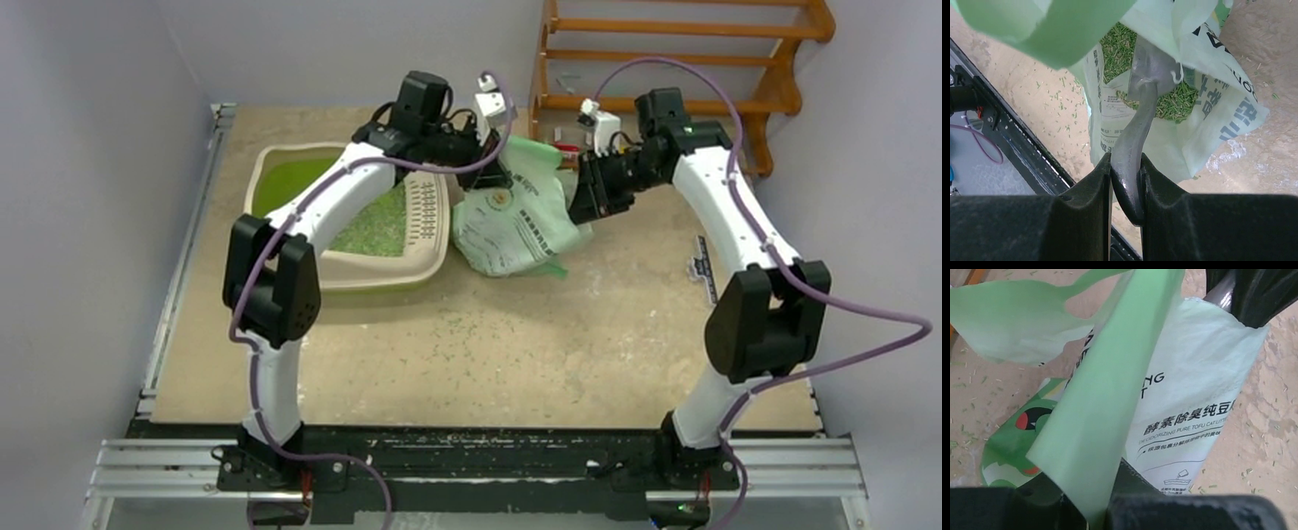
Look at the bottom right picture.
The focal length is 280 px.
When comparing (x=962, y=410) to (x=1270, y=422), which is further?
(x=1270, y=422)

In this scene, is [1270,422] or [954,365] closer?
[954,365]

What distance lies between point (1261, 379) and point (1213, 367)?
11.56 inches

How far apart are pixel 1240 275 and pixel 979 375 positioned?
293 mm

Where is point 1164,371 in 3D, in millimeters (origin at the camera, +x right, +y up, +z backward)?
(22, 16, -157)

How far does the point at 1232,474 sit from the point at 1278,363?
19.1 centimetres

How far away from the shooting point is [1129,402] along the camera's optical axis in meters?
0.080

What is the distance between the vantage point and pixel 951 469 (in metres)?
0.292

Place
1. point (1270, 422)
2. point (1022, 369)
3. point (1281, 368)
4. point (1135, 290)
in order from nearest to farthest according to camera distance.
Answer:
point (1135, 290), point (1022, 369), point (1270, 422), point (1281, 368)

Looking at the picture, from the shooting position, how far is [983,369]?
32.7 cm

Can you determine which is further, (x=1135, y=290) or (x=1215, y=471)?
(x=1215, y=471)

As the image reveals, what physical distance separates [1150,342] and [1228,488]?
33.1 cm

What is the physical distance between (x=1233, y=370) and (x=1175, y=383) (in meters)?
0.041

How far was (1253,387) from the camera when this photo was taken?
0.414 metres

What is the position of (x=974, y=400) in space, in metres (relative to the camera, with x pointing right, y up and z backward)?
(-0.172, -0.001, -0.316)

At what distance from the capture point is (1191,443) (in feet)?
0.627

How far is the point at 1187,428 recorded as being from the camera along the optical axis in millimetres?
185

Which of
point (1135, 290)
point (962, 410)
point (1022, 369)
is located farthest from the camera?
point (1022, 369)

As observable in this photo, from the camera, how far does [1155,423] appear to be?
0.175 metres

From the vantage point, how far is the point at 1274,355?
439 millimetres

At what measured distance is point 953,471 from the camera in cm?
29.2

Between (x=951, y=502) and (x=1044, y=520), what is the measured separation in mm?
17

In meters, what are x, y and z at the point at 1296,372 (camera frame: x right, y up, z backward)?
(0.264, 0.041, -0.441)
